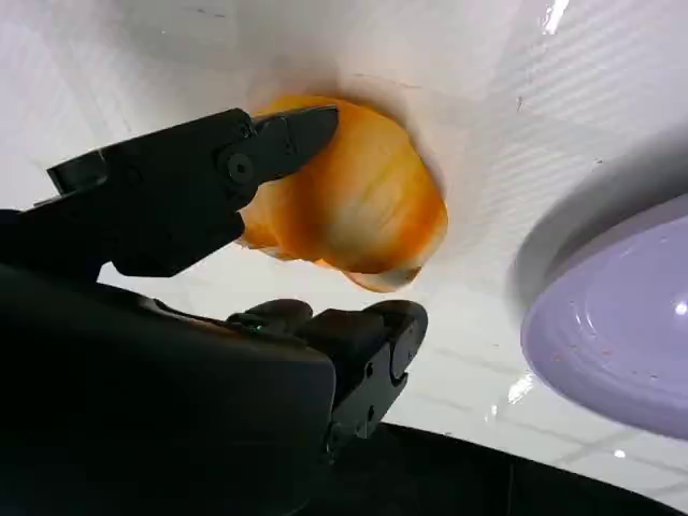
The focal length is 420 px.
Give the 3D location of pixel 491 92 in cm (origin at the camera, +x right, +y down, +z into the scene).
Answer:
(4.8, -5.6, 13.7)

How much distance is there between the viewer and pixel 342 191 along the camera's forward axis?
5.72 inches

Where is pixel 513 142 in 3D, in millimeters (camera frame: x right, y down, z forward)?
(60, -43, 148)

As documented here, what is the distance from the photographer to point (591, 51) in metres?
0.119

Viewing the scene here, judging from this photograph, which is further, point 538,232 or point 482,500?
point 482,500

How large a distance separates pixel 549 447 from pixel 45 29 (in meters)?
0.446

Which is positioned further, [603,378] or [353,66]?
[603,378]

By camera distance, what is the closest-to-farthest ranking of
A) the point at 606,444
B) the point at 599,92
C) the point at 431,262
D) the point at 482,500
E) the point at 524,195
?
1. the point at 599,92
2. the point at 524,195
3. the point at 431,262
4. the point at 606,444
5. the point at 482,500

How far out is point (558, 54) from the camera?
0.122m

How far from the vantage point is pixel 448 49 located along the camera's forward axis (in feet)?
0.427

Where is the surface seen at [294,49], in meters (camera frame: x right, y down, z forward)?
(-0.018, -0.074, 0.145)

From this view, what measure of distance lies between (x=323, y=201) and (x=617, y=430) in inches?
11.88

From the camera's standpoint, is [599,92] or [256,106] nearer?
[599,92]

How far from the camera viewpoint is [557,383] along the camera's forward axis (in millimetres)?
220

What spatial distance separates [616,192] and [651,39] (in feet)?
0.182

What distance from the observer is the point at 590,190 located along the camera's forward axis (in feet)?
0.508

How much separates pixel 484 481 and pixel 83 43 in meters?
0.774

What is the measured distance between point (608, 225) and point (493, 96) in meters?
0.073

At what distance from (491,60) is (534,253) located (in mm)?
93

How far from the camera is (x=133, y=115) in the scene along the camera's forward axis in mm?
192

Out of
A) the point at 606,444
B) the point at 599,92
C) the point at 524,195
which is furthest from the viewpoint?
the point at 606,444

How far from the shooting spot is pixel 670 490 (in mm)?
370

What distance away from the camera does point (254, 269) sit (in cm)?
27.3
